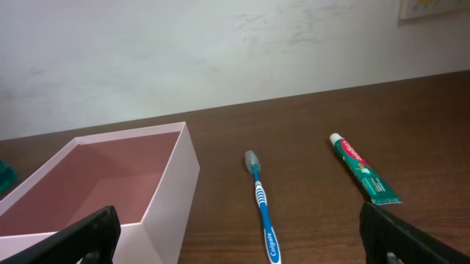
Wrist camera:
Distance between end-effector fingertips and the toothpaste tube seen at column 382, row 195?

The fingertips are 10.3in from the toothpaste tube seen at column 382, row 195.

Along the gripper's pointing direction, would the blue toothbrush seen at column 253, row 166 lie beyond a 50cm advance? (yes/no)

no

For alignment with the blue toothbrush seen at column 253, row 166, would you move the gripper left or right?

Right!

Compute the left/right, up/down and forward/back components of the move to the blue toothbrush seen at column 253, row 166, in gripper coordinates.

Measured from the fingertips in the gripper's own frame, the blue toothbrush seen at column 253, row 166 lies 1.2in to the right, 5.1in down and 9.4in forward.

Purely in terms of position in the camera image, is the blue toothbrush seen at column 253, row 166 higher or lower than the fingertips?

The blue toothbrush seen at column 253, row 166 is higher in the camera image.

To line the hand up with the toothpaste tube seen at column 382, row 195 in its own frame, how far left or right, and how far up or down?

The in-plane displacement from the gripper axis to the toothpaste tube seen at column 382, row 195 amounts to 7.0in to the right and 4.6in down.

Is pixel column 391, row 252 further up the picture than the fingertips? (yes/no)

No.

